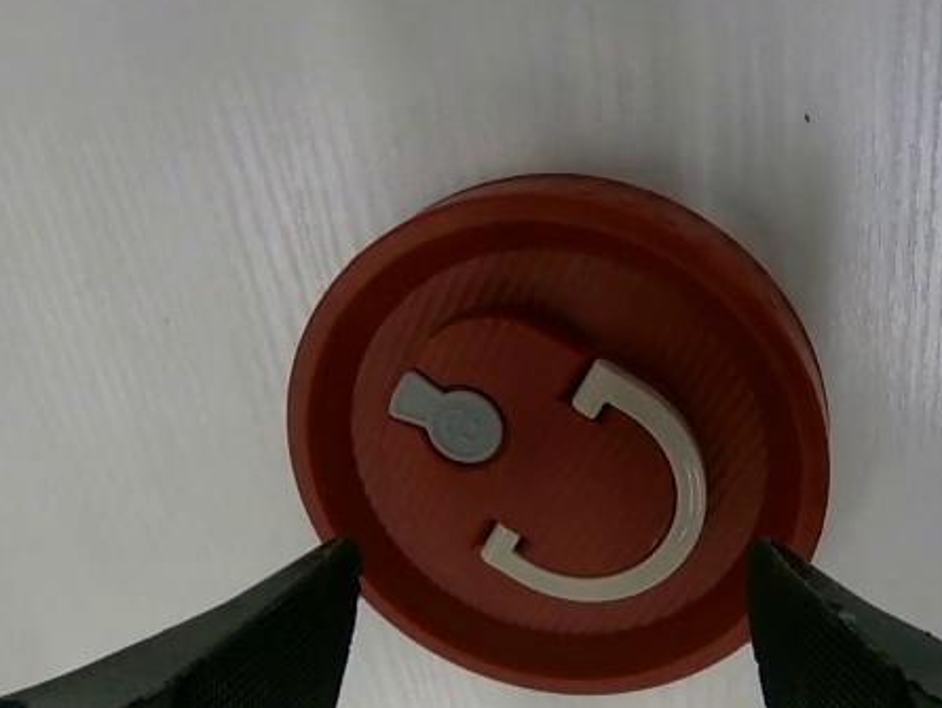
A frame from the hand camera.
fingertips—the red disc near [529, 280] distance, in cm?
approx. 5.1 cm
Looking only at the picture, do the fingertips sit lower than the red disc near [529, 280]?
yes
